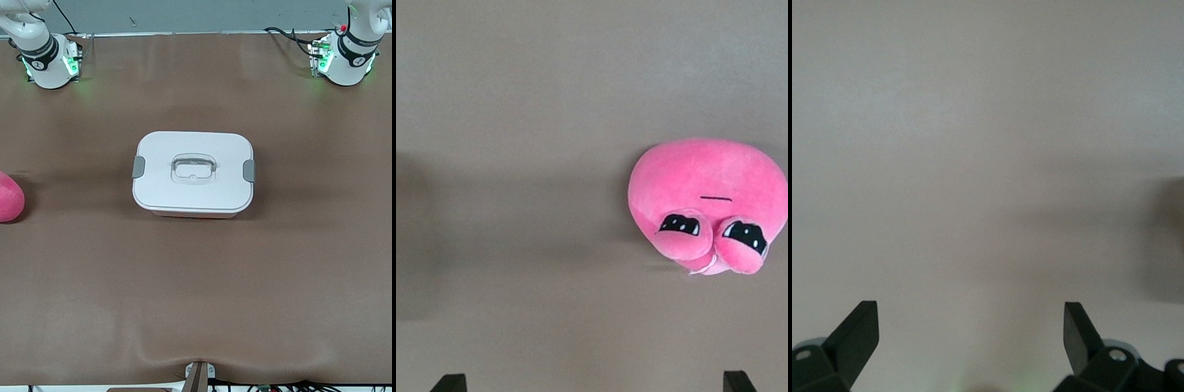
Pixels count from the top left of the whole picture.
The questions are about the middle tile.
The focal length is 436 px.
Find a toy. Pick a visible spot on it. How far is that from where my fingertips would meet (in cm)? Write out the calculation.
Where the fingertips would meet: at (595, 380), depth: about 16.4 cm
Toy: at (711, 191), depth: about 46.8 cm
Ahead = object depth - fingertip depth = 46.8 - 16.4 = 30.4 cm
Right of the fingertips: about 10.4 cm
Down from the fingertips: about -9.2 cm
Straight-line distance = sqrt(ahead^2 + right^2 + down^2) = sqrt(30.4^2 + 10.4^2 + (-9.2)^2) = 33.4 cm
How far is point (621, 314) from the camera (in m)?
0.653
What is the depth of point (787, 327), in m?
0.646
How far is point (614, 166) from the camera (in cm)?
59.7
